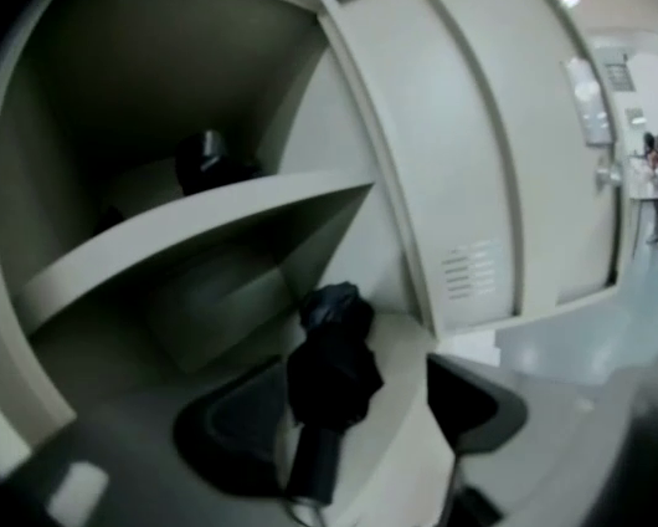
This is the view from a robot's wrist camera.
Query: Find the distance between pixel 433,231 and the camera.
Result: 164 millimeters
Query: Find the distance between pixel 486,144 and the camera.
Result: 111 millimeters
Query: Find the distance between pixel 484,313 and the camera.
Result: 163 millimeters
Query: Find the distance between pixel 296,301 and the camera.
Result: 518 millimeters
